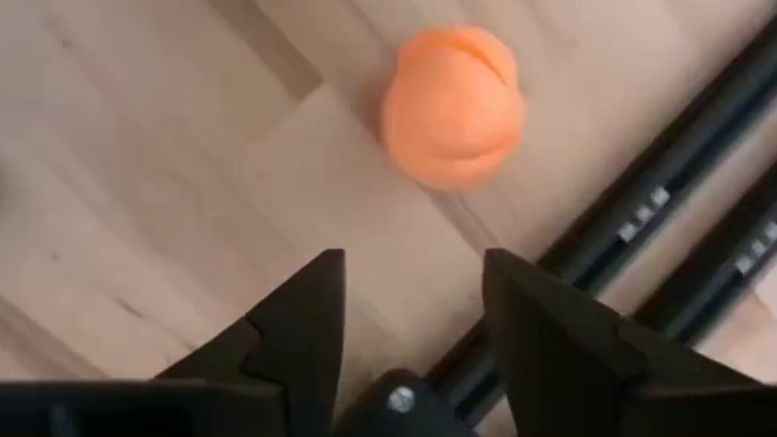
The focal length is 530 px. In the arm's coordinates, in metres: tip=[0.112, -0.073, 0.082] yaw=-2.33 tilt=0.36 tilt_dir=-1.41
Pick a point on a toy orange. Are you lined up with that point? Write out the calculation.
Toy orange: pixel (453, 107)
Going straight down, the gripper lands at: (344, 210)
Error right in the image ≈ 0.028 m
Error up in the image ≈ 0.037 m
Image right, in the arm's axes = (cos(yaw), sin(yaw)) = (cos(-2.33), sin(-2.33)) = (-0.688, -0.725)
Image up, in the arm's axes = (-sin(yaw), cos(yaw)) = (0.725, -0.688)
Move = error right * image right + error up * image up = 0.028 * (-0.688, -0.725) + 0.037 * (0.725, -0.688) = (0.008, -0.046) m
New position = tip + move = (0.112, -0.073) + (0.008, -0.046) = (0.120, -0.119) m
Length of the move = sqrt(0.008^2 + (-0.046)^2) = 0.047 m
Lined up (within 0.02 m)? 0.047 >= 0.02, so no
